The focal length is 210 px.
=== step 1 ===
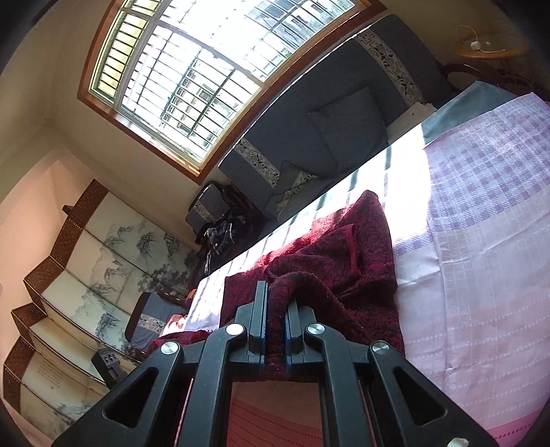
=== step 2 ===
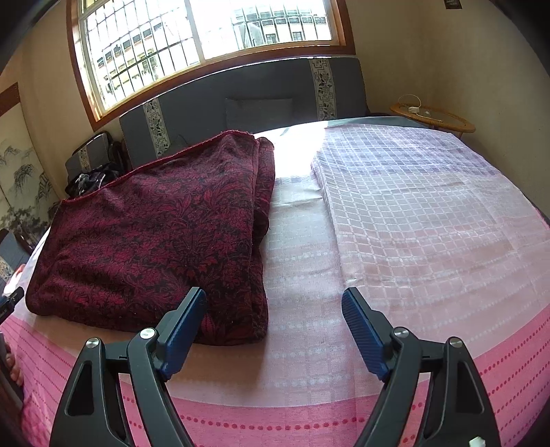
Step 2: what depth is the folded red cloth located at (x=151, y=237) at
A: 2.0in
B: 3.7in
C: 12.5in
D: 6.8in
D
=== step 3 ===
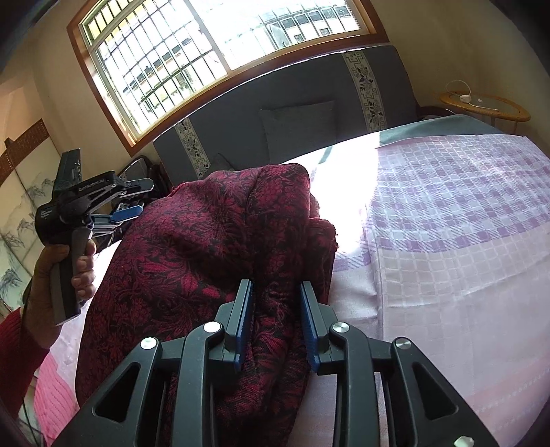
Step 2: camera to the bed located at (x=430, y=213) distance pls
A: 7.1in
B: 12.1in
A
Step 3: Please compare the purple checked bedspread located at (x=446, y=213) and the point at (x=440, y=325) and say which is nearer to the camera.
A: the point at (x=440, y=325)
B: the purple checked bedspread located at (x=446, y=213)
A
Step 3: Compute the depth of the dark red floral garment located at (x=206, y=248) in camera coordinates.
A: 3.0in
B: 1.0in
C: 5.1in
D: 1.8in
C
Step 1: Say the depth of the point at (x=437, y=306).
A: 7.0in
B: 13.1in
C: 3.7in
A
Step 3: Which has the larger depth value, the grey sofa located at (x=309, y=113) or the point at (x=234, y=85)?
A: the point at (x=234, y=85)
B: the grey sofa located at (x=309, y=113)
A
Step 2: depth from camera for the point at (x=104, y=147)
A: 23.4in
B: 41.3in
B
